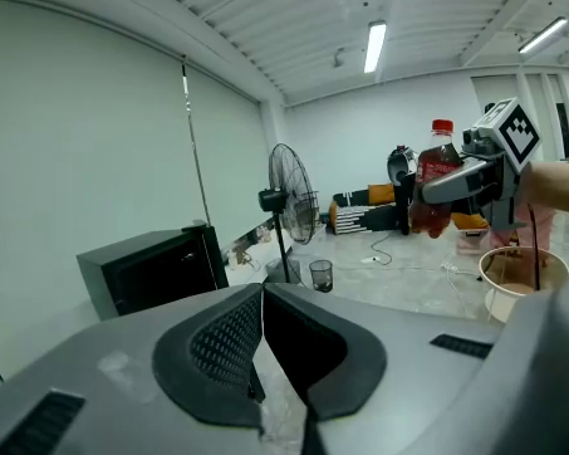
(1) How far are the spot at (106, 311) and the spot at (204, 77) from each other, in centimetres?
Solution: 210.0 centimetres
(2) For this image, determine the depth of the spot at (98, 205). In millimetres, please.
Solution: 724 millimetres
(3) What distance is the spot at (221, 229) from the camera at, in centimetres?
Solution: 176.3 centimetres
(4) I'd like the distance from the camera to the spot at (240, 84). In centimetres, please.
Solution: 196.4 centimetres
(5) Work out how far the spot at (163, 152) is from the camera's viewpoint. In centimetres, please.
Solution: 111.7 centimetres
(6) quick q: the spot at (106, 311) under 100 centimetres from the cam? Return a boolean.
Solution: true
